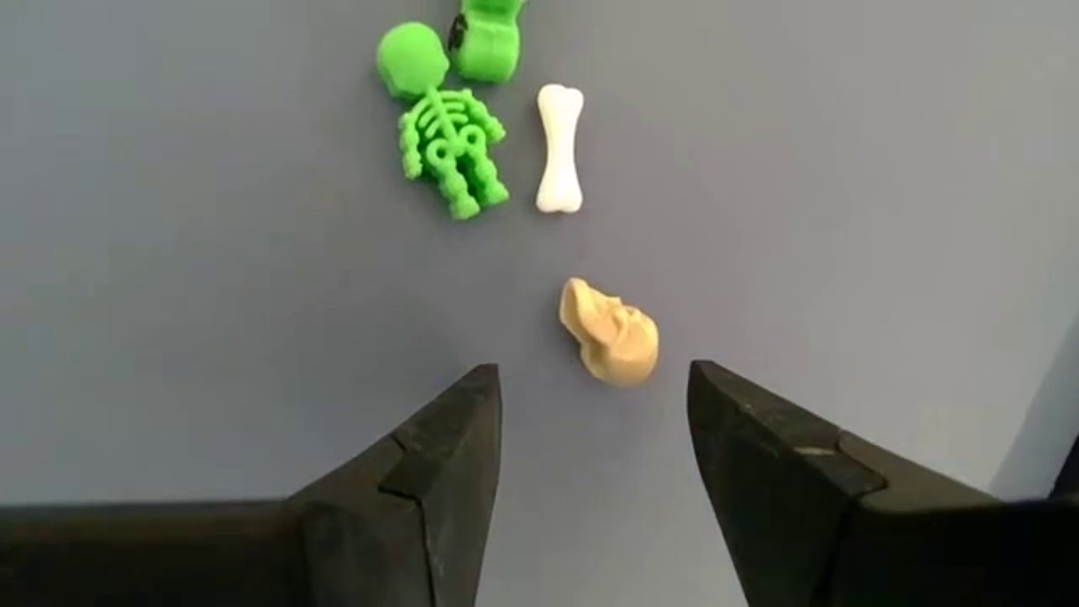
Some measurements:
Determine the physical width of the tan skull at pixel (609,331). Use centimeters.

1.6 cm.

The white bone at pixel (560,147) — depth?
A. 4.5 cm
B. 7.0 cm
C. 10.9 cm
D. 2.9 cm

C.

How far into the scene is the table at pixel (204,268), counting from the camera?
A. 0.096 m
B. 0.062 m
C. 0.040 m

A.

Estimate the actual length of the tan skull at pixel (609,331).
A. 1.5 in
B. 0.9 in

B.

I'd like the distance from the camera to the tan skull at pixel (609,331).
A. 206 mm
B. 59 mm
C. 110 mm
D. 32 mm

C.

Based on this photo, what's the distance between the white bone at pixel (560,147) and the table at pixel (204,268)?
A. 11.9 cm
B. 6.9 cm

B.

